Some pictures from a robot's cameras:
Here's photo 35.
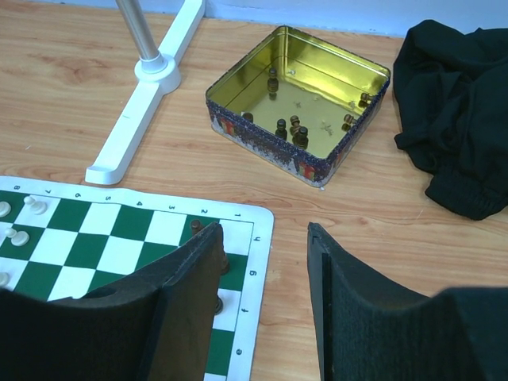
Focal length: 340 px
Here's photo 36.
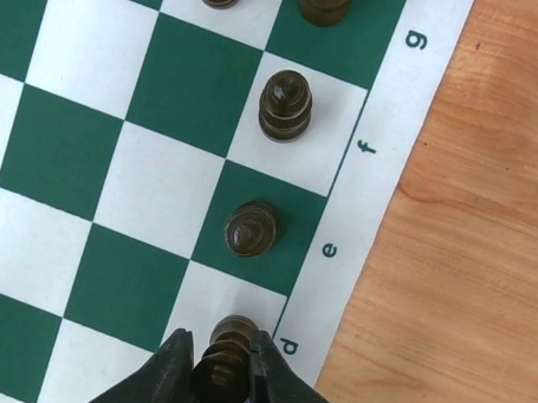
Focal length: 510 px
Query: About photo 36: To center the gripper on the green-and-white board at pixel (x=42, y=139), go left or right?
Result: left
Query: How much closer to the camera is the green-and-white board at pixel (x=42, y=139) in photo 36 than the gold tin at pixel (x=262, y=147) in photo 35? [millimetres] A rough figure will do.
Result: 220
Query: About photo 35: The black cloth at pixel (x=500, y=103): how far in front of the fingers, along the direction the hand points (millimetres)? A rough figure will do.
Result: 194
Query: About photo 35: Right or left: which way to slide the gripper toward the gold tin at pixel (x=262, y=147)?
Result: left
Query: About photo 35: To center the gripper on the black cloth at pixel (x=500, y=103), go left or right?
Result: right
